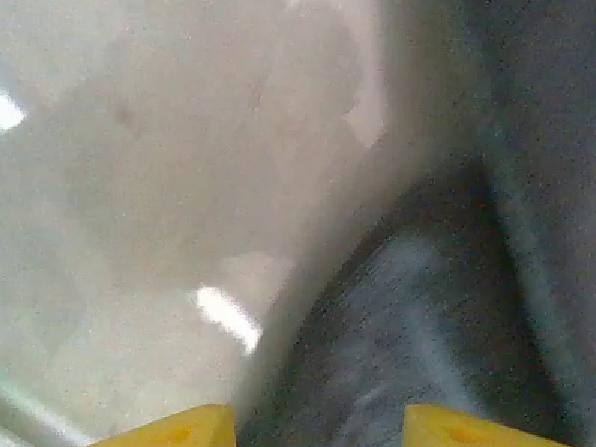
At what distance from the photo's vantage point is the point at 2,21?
9.3 centimetres

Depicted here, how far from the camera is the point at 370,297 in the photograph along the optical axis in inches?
4.70

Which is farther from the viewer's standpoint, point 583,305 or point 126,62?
point 583,305

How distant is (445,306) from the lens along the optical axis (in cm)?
12.0

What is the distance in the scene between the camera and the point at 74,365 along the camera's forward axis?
0.119 m

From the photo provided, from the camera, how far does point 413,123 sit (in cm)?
11.0

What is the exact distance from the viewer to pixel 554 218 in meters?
0.115

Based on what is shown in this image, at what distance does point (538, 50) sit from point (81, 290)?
95 mm

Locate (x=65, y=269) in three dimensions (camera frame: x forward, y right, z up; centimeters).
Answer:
(11.1, -4.3, -0.8)

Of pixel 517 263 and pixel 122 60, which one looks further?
pixel 517 263

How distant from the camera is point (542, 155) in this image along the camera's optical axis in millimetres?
110

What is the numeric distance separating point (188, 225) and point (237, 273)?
14mm

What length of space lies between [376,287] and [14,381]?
0.245 ft

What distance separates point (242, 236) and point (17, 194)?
0.040m

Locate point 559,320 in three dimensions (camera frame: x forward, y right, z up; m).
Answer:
(0.123, 0.055, -0.020)

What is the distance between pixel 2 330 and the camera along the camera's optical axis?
114mm

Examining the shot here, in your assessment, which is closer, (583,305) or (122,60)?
(122,60)

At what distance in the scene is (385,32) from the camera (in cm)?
10.2

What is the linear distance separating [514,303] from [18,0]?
0.107 m

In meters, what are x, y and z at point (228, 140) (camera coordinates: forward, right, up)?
(0.106, -0.012, 0.015)
